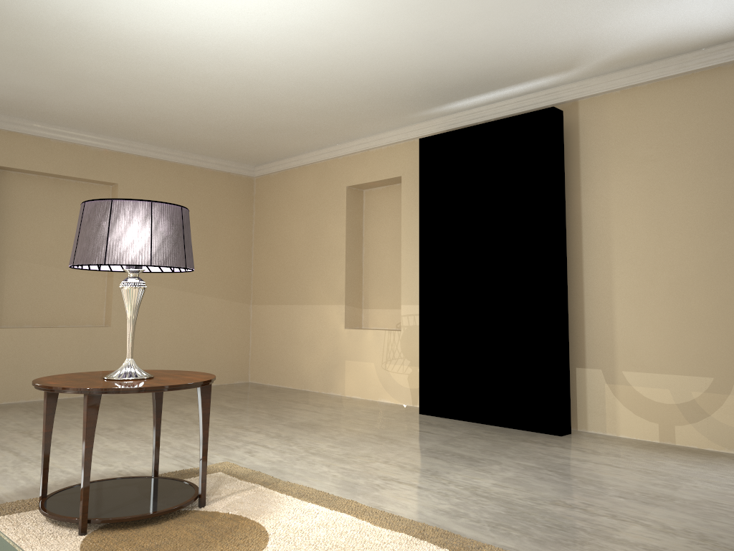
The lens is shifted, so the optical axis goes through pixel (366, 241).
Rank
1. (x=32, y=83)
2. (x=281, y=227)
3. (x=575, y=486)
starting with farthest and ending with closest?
(x=281, y=227) → (x=32, y=83) → (x=575, y=486)

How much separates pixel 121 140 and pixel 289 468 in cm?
401

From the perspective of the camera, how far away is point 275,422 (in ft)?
14.4

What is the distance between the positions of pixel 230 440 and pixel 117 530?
1613 mm

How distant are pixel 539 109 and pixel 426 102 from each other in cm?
84

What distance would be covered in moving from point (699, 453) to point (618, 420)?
0.54m

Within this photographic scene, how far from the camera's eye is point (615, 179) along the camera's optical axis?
417 centimetres

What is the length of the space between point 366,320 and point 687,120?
3.24 m

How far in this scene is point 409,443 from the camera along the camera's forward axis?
148 inches

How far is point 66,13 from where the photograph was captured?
3449 mm

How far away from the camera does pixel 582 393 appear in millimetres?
4207

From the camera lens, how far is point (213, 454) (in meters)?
3.43

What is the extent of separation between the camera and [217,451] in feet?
11.5

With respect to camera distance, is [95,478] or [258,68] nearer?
[95,478]

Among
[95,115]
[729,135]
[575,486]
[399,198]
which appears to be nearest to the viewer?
[575,486]

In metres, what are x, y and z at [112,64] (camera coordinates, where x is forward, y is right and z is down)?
(4.16, -1.66, -1.16)

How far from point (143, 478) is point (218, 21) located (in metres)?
2.38

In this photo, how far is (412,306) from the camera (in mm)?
5310

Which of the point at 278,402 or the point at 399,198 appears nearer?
the point at 278,402

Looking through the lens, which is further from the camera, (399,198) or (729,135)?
(399,198)

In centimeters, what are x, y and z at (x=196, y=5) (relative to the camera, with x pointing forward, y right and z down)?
(334, -90, -124)

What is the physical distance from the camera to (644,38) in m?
3.69

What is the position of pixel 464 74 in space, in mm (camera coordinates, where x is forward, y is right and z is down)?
(4271, 658, -1124)
